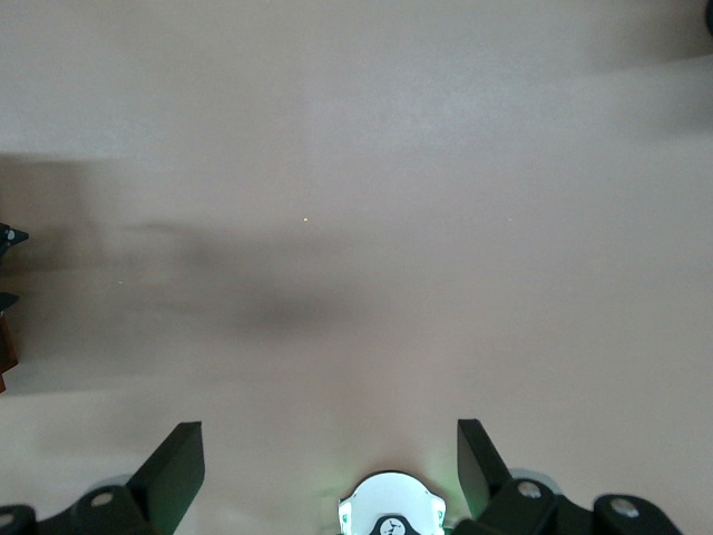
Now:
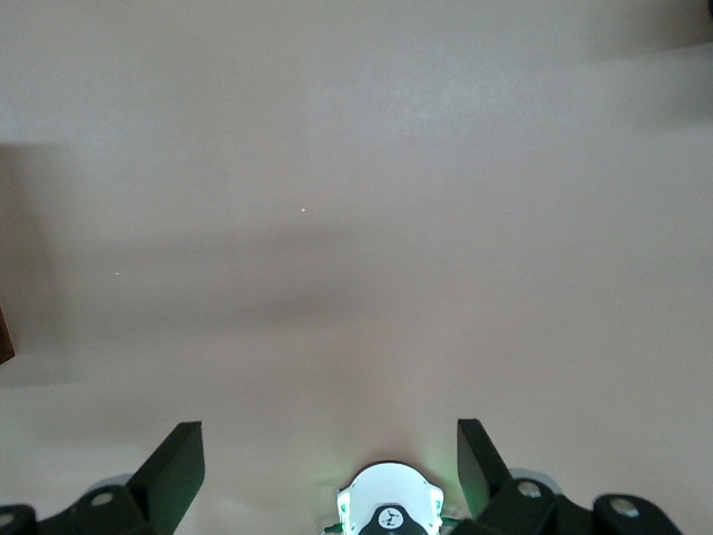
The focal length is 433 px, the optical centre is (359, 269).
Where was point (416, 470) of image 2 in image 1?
[417, 480]
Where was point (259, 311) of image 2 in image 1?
[261, 320]
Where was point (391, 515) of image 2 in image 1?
[393, 525]
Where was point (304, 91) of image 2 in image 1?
[307, 103]
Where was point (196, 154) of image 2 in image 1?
[200, 164]
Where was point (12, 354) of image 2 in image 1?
[15, 363]
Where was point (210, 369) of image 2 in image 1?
[212, 378]
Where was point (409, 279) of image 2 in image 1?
[411, 288]
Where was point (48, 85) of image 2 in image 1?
[55, 97]
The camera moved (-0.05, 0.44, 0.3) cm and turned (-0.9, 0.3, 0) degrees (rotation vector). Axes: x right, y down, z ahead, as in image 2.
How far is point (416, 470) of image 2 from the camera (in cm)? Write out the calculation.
Match in image 1: (417, 480)
Lens distortion: small
Without the rotation = (417, 480) rotated by (0.9, -0.3, 0) degrees = (414, 472)
Disparity in x = 414 - 416 = -2 px, too small to triangulate
Depth: about 75.2 cm
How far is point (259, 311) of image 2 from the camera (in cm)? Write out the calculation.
Match in image 1: (261, 320)
Lens distortion: small
Without the rotation = (261, 320) rotated by (0.9, -0.3, 0) degrees = (259, 313)
Disparity in y = 313 - 311 = 2 px, too small to triangulate
Depth: about 68.5 cm
